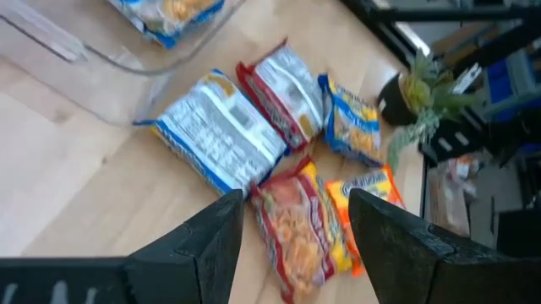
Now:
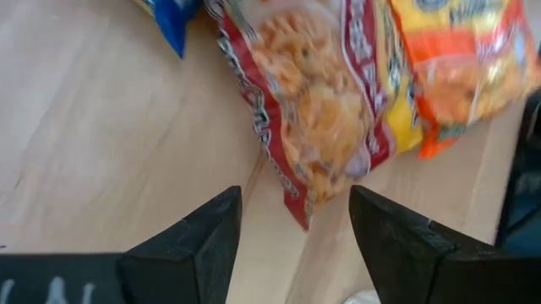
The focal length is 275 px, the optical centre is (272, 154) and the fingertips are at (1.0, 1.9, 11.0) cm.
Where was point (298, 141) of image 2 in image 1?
[290, 263]
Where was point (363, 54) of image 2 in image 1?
[318, 225]
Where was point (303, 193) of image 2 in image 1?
[292, 291]
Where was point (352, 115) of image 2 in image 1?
[314, 252]
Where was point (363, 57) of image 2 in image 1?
[318, 226]
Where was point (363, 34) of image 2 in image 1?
[318, 216]
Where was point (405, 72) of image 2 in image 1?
[339, 229]
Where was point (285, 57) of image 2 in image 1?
[285, 225]
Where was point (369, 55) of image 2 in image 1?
[320, 225]
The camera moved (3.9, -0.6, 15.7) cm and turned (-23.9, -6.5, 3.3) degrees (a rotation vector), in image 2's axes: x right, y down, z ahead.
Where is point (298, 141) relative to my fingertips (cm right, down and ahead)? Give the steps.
In image 1: (290, 263)
Lens distortion: small
Corrected for the turn = (290, 263) rotated by (23.9, 6.5, -3.3) degrees = (322, 142)
Shift in x = 322 - 298 = 24 px
Pixels from centre = 322 - 272 = 50 px
Depth = (focal length · move right - pixels from centre · move ahead) / shift = (275 · 3.9 - 50 · 15.7) / 24 = (1072.5 - 785) / 24 = 287.5 / 24 = 12.0 cm
Right of the camera = (x - centre x) · depth / focal length = (298 - 272) · 12.0 / 275 = 1.1 cm
Down from the camera = (y - centre y) · depth / focal length = (141 - 154) · 12.0 / 275 = -0.6 cm
Offset = (right, down, depth) - fingertips = (1.1, -0.6, 12.0) - (1.0, 1.9, 11.0) = (0.1, -2.5, 1.0) cm
Would closing now pinch that exact spot? no
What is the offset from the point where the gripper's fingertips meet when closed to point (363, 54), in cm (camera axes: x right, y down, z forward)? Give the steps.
In image 1: (318, 225)
Lens distortion: small
Corrected for the turn = (318, 225) rotated by (23.9, 6.5, -3.3) degrees = (351, 105)
Shift in y = 105 - 54 = 51 px
Pixels from centre = 105 - 154 = -49 px
Depth = (focal length · move down - pixels from centre · move ahead) / shift = (275 · (-0.6) - (-49) · 15.7) / 51 = (-165 - (-769.3)) / 51 = 604.3 / 51 = 11.8 cm
Right of the camera = (x - centre x) · depth / focal length = (363 - 272) · 11.8 / 275 = 3.9 cm
Down from the camera = (y - centre y) · depth / focal length = (54 - 154) · 11.8 / 275 = -4.3 cm
Offset = (right, down, depth) - fingertips = (3.9, -4.3, 11.8) - (1.0, 1.9, 11.0) = (2.9, -6.2, 0.8) cm
Would closing now pinch that exact spot? no
